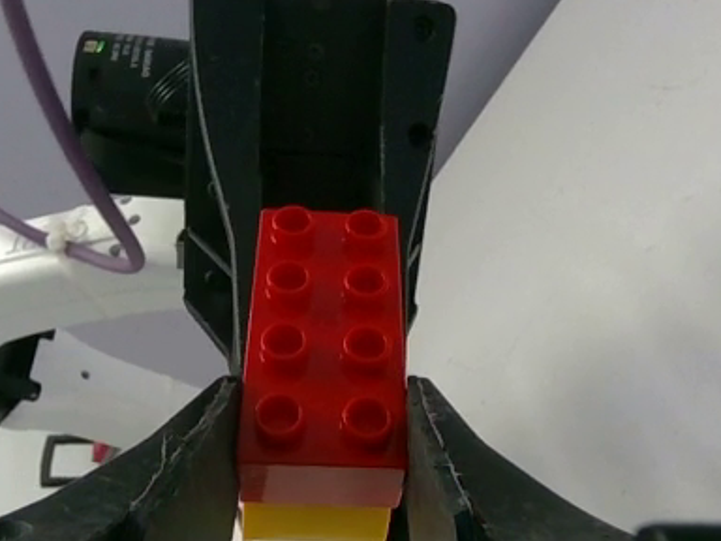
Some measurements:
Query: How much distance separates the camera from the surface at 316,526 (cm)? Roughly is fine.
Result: The depth is 15 cm.
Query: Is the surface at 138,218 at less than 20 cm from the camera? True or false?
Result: false
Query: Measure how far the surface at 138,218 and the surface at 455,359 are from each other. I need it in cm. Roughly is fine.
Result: Around 36 cm, point to point.
